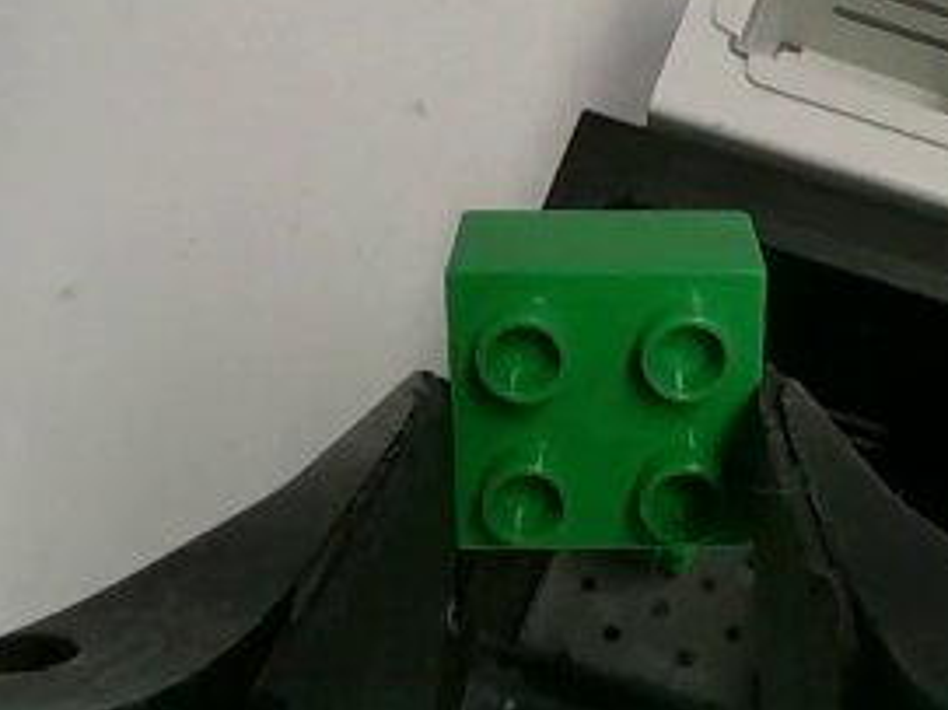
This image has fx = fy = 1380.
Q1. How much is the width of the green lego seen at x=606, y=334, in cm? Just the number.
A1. 3.0

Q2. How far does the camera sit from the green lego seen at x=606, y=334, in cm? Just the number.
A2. 13.5

